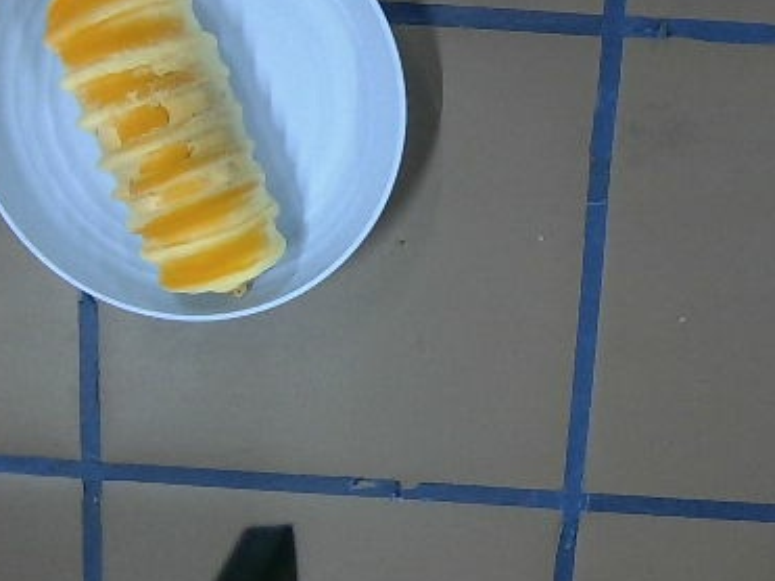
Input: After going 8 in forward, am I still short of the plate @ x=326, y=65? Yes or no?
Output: Yes.
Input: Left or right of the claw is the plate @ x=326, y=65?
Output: For the plate @ x=326, y=65, it's left.
